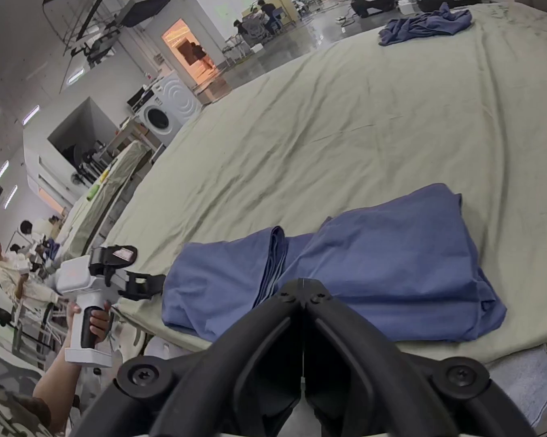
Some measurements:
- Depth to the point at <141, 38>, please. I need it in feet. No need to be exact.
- about 18 feet
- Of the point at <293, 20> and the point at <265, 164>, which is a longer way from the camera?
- the point at <293, 20>
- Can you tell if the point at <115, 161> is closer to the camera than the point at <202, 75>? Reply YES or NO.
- YES
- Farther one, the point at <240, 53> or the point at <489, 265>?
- the point at <240, 53>
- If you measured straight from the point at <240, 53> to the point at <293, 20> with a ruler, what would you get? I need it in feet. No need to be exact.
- about 7 feet
